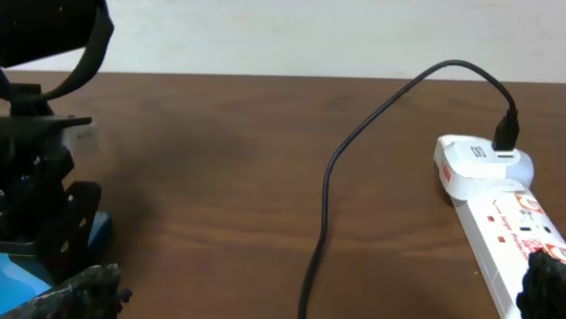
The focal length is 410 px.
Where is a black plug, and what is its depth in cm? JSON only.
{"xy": [506, 133], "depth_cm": 32.4}
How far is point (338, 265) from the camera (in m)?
0.30
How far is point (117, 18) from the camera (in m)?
0.57
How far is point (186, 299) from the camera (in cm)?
28.0
